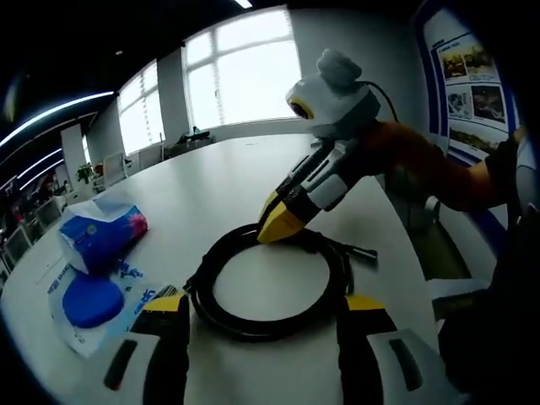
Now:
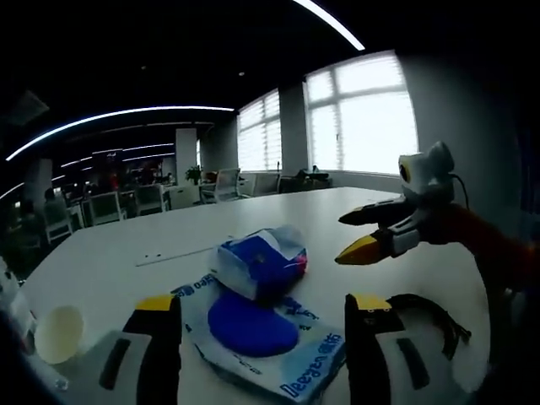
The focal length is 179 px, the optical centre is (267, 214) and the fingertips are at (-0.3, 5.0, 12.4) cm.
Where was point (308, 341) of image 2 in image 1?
[130, 302]
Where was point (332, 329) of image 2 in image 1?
[149, 285]
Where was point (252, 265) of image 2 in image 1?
[80, 240]
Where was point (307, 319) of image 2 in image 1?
[132, 279]
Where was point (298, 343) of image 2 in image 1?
[124, 306]
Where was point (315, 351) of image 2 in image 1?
[132, 313]
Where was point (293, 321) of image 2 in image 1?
[121, 285]
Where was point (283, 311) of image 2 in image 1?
[118, 277]
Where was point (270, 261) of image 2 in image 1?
[99, 230]
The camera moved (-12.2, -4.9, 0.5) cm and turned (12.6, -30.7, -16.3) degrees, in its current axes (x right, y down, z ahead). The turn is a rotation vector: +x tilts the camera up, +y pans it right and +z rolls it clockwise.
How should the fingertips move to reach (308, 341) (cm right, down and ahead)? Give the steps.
In image 1: (130, 302)
Lens distortion: too large to triangulate
Depth ≈ 14.7 cm
Right of the camera ≈ 4.2 cm
Down from the camera ≈ 13.2 cm
Offset = (right, down, depth) − fingertips = (4.2, 13.2, 14.7) − (-0.3, 5.0, 12.4) = (4.5, 8.2, 2.3) cm
Would closing now pinch that exact spot? no
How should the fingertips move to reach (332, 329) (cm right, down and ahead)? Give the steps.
In image 1: (149, 285)
Lens distortion: too large to triangulate
Depth ≈ 15.9 cm
Right of the camera ≈ 7.2 cm
Down from the camera ≈ 12.8 cm
Offset = (right, down, depth) − fingertips = (7.2, 12.8, 15.9) − (-0.3, 5.0, 12.4) = (7.5, 7.8, 3.5) cm
Would closing now pinch that exact spot? no
